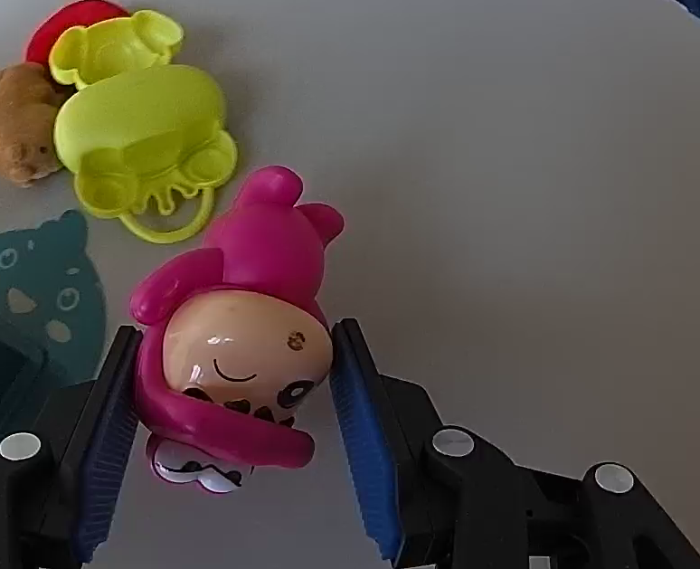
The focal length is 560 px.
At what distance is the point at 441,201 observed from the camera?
0.542 feet

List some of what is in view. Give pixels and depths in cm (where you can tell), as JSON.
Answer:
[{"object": "toy car mould", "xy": [137, 136], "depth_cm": 14.8}, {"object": "pink doll", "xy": [240, 316], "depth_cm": 9.8}, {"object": "disc", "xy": [74, 18]}, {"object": "small round toy", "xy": [8, 127], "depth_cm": 15.2}, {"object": "grey desk", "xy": [510, 154], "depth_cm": 17.2}, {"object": "tabletop", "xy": [510, 226], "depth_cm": 16.1}]

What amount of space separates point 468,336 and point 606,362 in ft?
0.136

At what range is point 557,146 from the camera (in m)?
0.173

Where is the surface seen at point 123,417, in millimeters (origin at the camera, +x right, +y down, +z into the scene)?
(-40, 25, 93)

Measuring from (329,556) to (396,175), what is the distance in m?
0.111

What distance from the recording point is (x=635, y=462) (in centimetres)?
13.1

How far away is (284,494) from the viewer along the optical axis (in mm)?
132

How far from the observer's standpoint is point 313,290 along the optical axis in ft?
0.370

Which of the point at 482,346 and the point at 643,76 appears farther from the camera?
the point at 643,76

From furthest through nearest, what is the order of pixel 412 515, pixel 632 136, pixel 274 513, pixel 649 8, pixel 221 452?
pixel 649 8, pixel 632 136, pixel 274 513, pixel 221 452, pixel 412 515

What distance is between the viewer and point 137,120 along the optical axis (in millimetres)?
148

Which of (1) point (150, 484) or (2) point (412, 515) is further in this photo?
(1) point (150, 484)

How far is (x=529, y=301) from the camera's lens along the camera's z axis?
15.1cm

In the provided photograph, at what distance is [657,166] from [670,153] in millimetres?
10

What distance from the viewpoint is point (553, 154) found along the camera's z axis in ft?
0.563

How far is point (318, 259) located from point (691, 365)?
116mm

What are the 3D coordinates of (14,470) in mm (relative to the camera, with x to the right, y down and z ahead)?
(-46, 29, 66)
